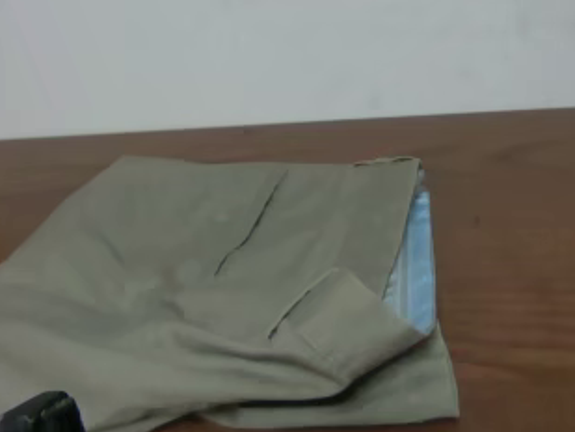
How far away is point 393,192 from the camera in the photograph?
1.337 feet

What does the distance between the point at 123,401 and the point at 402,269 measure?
164 mm

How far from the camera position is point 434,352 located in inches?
11.68

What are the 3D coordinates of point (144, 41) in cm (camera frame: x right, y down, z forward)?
(-13.9, -17.2, 61.8)

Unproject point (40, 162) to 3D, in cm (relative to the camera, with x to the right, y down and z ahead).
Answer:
(-24.6, -5.4, 64.7)

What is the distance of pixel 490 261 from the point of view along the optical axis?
0.387m

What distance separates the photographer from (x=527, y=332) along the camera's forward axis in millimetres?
327

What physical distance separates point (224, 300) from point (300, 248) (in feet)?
0.200

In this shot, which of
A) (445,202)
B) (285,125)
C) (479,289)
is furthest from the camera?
(285,125)

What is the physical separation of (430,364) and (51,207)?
39.0 centimetres

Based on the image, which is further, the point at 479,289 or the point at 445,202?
the point at 445,202

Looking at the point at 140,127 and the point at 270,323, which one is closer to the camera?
the point at 270,323

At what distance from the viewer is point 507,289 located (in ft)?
1.183

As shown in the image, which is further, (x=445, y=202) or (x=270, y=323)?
(x=445, y=202)

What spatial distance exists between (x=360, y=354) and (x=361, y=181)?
0.176 m

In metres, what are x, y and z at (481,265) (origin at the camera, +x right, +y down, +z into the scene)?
(0.127, 0.032, 0.385)

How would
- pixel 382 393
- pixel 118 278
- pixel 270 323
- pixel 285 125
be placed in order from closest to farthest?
pixel 382 393 < pixel 270 323 < pixel 118 278 < pixel 285 125

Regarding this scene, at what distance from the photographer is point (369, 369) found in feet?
0.926

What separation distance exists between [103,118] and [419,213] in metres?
0.400

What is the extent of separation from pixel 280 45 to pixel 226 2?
6.3 cm

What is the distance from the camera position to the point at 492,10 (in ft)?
1.752

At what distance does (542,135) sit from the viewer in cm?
52.4

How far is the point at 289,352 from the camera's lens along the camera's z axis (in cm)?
28.8
